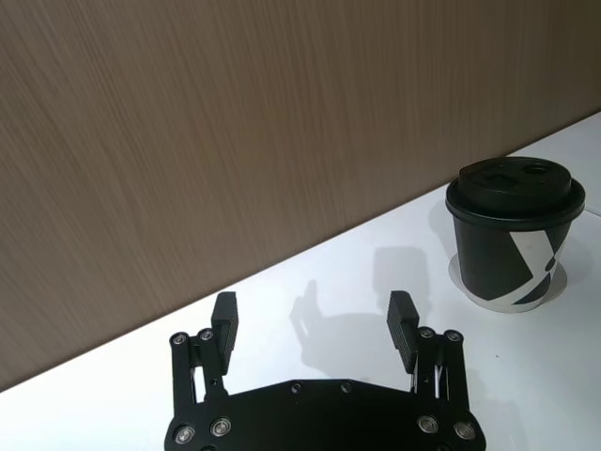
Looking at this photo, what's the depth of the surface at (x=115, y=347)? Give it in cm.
36.1 cm
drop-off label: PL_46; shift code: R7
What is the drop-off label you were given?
PL_46
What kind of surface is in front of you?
It is a smooth white surface.
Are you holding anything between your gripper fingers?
No, nothing.
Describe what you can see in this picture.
A black and white lidded cup stands on a white surface beside a wood-grain panel, with the two black fingers of my gripper reaching in from the bottom.
